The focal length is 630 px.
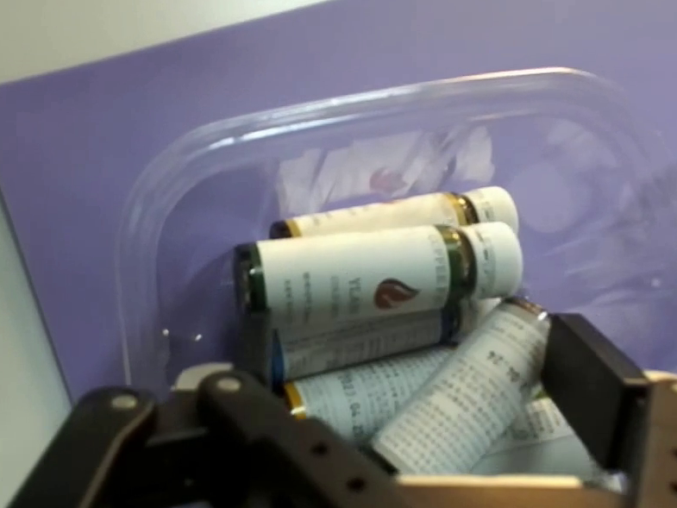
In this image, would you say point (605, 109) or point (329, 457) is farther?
point (605, 109)

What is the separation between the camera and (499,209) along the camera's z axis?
190 millimetres

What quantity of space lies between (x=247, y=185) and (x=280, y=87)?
0.04m

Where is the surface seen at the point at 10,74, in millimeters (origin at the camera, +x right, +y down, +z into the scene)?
(-104, -57, 195)

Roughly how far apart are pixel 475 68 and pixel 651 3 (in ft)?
0.29

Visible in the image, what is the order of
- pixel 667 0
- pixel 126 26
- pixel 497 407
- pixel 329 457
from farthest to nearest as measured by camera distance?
pixel 667 0, pixel 126 26, pixel 497 407, pixel 329 457

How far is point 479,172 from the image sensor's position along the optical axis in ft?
0.75

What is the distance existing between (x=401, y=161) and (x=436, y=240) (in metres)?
0.06

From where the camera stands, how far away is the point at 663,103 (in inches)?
10.17

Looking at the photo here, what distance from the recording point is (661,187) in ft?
0.82

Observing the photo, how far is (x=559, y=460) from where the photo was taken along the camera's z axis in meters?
0.17

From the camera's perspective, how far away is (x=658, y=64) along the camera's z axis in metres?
0.26

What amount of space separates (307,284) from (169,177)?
7.0cm

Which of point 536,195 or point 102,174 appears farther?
point 536,195

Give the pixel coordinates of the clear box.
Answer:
(343, 109)

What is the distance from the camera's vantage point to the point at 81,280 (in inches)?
7.34

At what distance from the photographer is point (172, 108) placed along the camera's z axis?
205 mm

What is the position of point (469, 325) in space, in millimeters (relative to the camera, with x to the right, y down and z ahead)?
(36, 20, 180)
